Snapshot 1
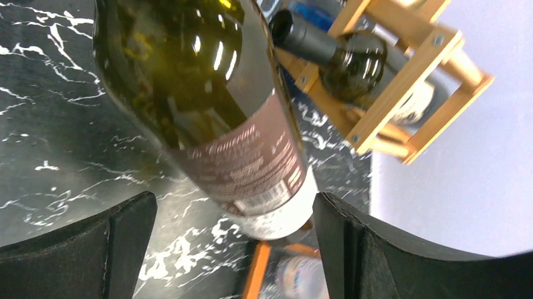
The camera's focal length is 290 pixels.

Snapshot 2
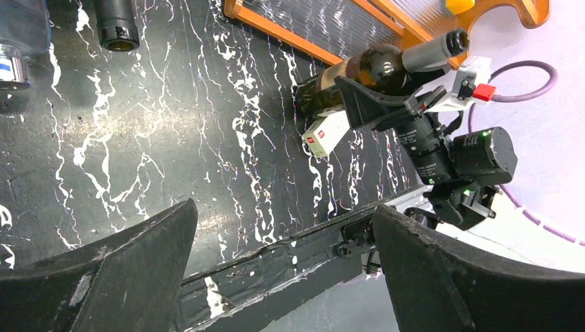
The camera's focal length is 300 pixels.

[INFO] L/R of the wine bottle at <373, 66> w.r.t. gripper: right
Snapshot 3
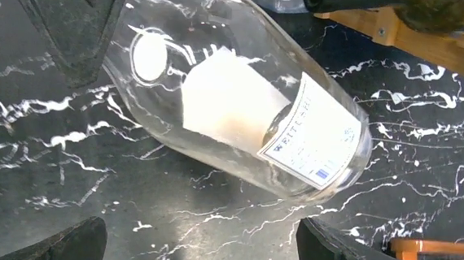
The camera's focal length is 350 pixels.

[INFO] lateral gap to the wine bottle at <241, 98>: right by 2 cm
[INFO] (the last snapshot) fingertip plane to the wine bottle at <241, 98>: 6 cm
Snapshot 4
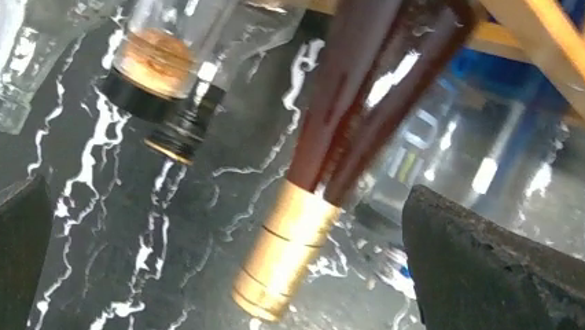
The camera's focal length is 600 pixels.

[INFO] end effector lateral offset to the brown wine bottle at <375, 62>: right by 6 cm
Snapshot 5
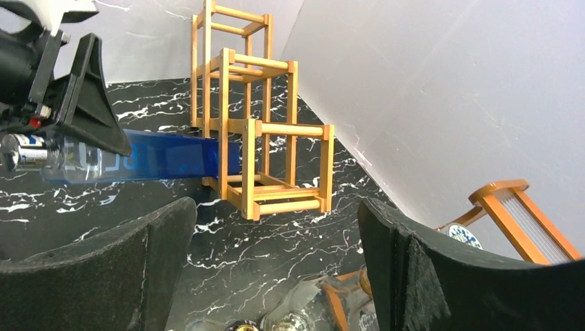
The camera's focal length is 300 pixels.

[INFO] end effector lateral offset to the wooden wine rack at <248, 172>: left by 4 cm
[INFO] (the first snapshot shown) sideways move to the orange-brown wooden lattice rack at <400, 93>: right by 14 cm
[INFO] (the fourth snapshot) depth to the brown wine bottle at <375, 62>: 25 cm
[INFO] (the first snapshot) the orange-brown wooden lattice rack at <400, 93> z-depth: 25 cm
